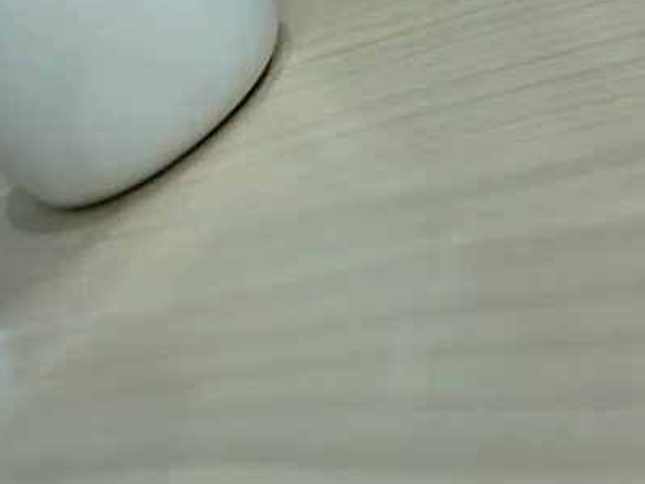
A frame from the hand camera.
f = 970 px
How far does the camera sit from the spot located at [87, 10] in inches? Tell me briefly. -> About 3.4 in.
What distance is pixel [119, 468] from the camera at in inches? Tell me briefly. -> It's about 2.8 in away.
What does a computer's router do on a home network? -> It directs data between the devices on the network and the internet.
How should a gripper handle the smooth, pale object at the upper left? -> Grip it gently but securely, since its smooth surface could slip.
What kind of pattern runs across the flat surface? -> Wood-grain streaks
How far is the spot located at [87, 10] to pixel [0, 10] in inches? Tell me briefly. -> Somewhere around 0.4 in.
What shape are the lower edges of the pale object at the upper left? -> Rounded and curved
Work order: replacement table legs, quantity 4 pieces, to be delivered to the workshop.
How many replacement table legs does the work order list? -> 4 pieces
